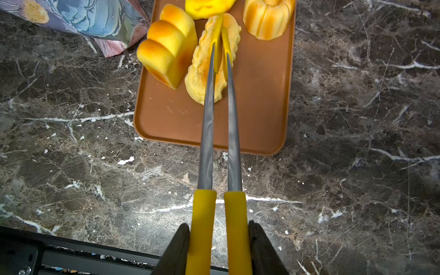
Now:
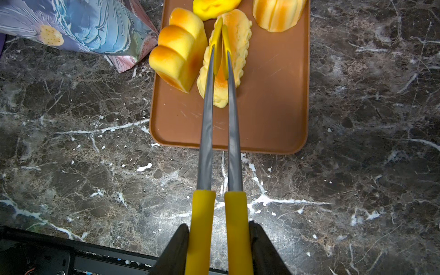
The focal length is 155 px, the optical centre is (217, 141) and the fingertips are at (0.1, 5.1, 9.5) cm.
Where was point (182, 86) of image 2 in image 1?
[170, 82]
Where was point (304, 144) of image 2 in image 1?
[282, 147]
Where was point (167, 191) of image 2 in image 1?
[148, 186]
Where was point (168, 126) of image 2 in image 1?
[153, 121]
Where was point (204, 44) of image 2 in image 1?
[194, 43]
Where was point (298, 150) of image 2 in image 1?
[277, 152]
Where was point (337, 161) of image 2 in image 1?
[310, 164]
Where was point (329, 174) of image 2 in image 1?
[302, 175]
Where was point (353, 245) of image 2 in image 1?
[319, 240]
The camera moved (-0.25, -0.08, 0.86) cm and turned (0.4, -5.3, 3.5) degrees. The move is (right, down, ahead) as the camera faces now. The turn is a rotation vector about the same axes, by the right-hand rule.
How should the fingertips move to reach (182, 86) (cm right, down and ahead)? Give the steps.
Same point in image 1: (170, 82)
Lens distortion: small
Without the rotation = (170, 82) rotated by (-0.4, 5.3, -3.5) degrees = (182, 87)
Disparity in y = 87 − 86 = 1 px, too small to triangulate
Depth ≈ 25.9 cm
Right of the camera ≈ -5.9 cm
Down from the camera ≈ -8.6 cm
From the fingertips = (right, down, depth) − fingertips = (-5.9, -8.6, 25.9) − (0.1, 5.1, 9.5) = (-6.0, -13.7, 16.4) cm
Between the fingers? no
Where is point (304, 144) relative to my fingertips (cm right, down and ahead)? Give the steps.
Same point in image 1: (282, 147)
Lens distortion: small
Without the rotation = (282, 147) rotated by (-0.4, 5.3, -3.5) degrees = (300, 144)
Disparity in x = 300 − 304 = -4 px, too small to triangulate
Depth ≈ 24.5 cm
Right of the camera = (x − centre x) × depth ÷ focal length = (304 − 217) × 24.5 ÷ 155 = 13.8 cm
Down from the camera = (y − centre y) × depth ÷ focal length = (144 − 141) × 24.5 ÷ 155 = 0.5 cm
From the fingertips = (right, down, depth) − fingertips = (13.8, 0.5, 24.5) − (0.1, 5.1, 9.5) = (13.7, -4.6, 15.0) cm
Between the fingers? no
